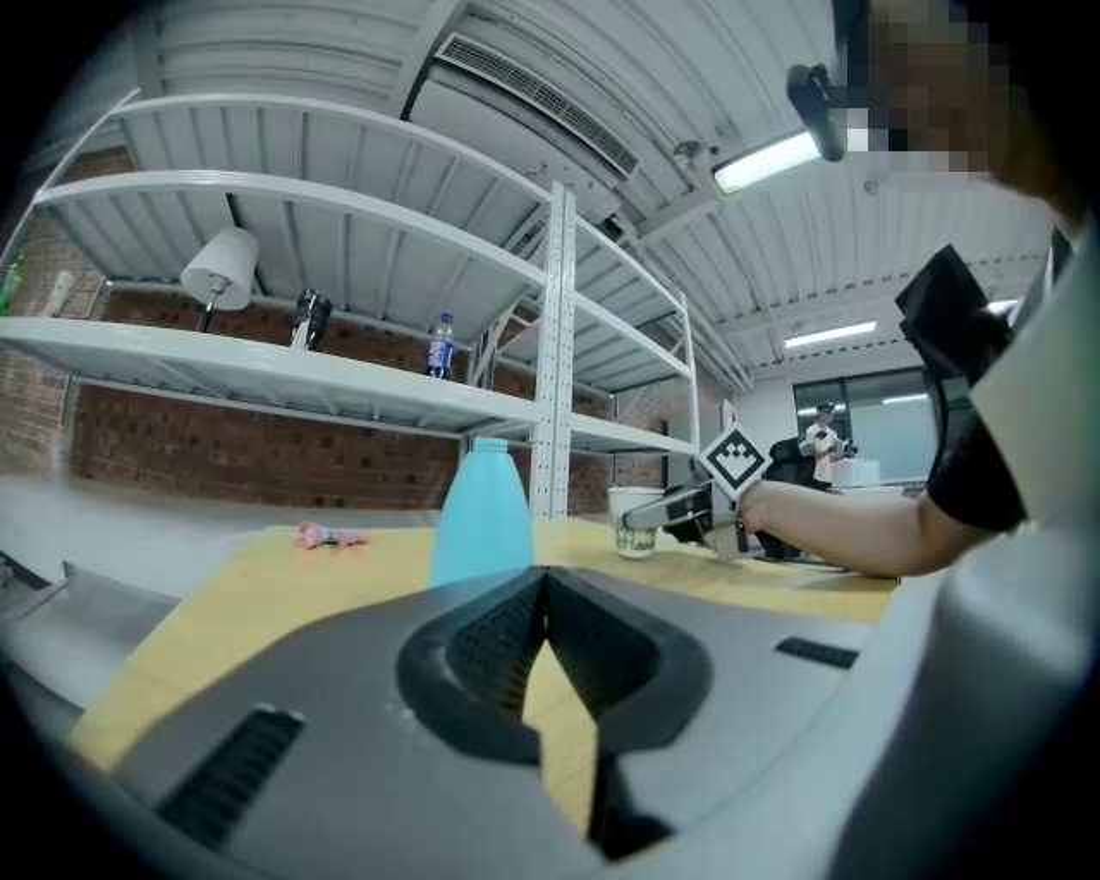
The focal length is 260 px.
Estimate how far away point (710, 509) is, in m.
0.276
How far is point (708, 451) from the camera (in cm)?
27.3
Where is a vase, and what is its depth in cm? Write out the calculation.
Location: (482, 513)
Edge pixels: (440, 514), (526, 504)
Apparent size = √((526 − 440)² + (514 − 504)²) = 87 px
Physical size ≈ 6.1 cm
Depth = focal length × physical size / apparent size = 260 × 6.1 / 87 = 18.2 cm
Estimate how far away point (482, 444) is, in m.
0.188
